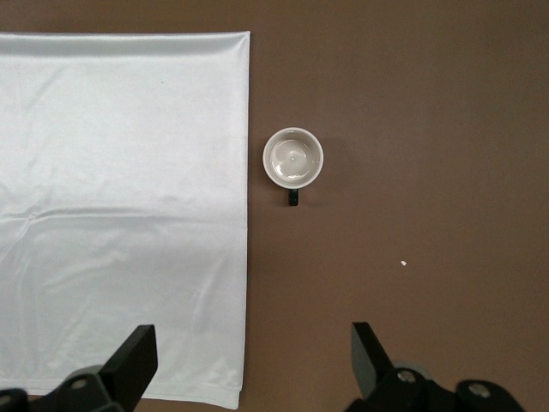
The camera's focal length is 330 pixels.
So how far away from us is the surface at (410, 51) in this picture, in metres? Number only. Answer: 0.57
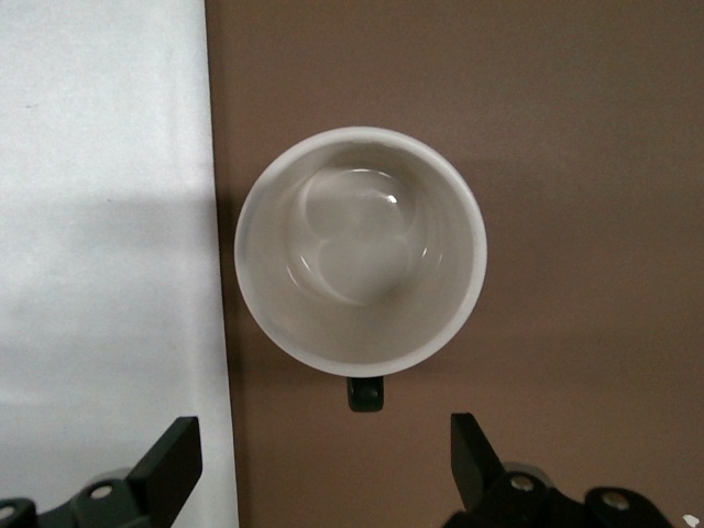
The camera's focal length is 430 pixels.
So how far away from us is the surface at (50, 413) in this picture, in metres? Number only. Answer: 0.27
